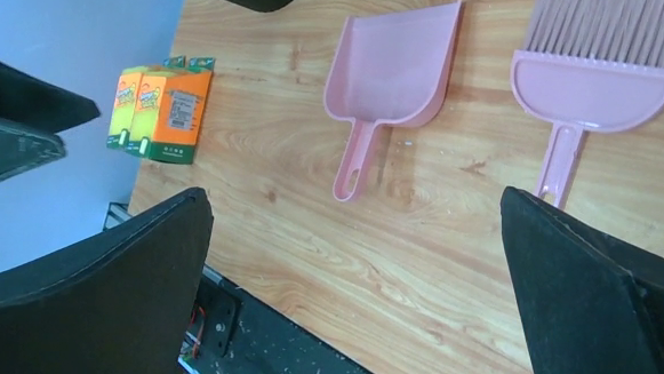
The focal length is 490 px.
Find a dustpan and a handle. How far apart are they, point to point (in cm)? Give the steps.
Dustpan: at (392, 57), depth ~ 50.2 cm
Handle: at (359, 151), depth ~ 48.4 cm
Gap across the image ~ 10.1 cm
Depth gap = 50.2 - 48.4 = 1.8 cm
Total distance = sqrt(gap across the image**2 + depth gap**2) = sqrt(10.1**2 + 1.8**2) = 10.3 cm
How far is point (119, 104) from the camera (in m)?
0.748
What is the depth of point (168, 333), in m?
0.113
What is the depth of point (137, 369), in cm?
9.9
